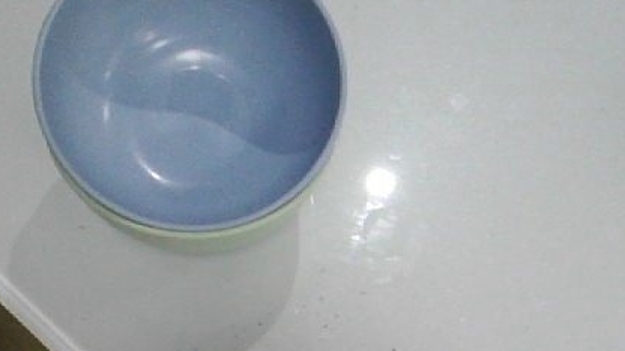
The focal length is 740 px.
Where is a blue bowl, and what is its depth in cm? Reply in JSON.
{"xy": [188, 71], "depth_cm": 37.7}
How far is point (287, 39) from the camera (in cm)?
35.4
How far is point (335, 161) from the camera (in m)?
0.40
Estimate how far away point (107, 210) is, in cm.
31.3
